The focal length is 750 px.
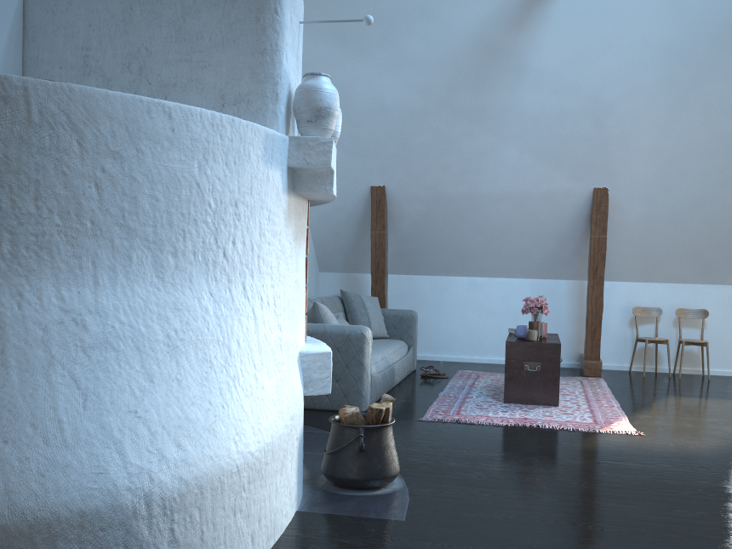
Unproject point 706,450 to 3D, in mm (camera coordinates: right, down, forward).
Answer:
(2043, 1059, 4448)

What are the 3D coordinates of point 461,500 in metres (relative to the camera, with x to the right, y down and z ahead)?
(0.43, 1.03, 3.39)

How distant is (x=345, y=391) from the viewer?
17.6 ft

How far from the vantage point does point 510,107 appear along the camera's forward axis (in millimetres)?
6910

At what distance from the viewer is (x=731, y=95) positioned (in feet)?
21.1

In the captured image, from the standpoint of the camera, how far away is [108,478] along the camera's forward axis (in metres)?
2.07

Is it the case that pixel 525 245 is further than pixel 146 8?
Yes

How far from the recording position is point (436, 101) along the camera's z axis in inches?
276

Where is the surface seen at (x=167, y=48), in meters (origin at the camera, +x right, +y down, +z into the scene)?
(-0.85, -0.96, 3.28)

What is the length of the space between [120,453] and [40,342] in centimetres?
41

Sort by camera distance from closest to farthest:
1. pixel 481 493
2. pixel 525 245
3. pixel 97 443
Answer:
pixel 97 443
pixel 481 493
pixel 525 245

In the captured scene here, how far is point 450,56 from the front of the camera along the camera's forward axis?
6.70 m

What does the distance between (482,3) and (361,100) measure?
1.44 metres

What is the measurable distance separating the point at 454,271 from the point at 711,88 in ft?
10.4

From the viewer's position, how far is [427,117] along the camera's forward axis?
7142 millimetres

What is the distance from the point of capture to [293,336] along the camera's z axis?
3316 mm

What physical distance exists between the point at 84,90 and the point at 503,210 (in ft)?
18.9

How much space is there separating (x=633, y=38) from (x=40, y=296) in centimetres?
551

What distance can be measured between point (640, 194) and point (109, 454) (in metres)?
6.27

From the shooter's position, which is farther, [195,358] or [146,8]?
[146,8]

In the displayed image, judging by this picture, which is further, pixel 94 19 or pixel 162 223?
pixel 94 19

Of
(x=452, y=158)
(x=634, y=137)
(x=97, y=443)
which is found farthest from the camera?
(x=452, y=158)

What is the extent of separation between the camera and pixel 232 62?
3.22 meters
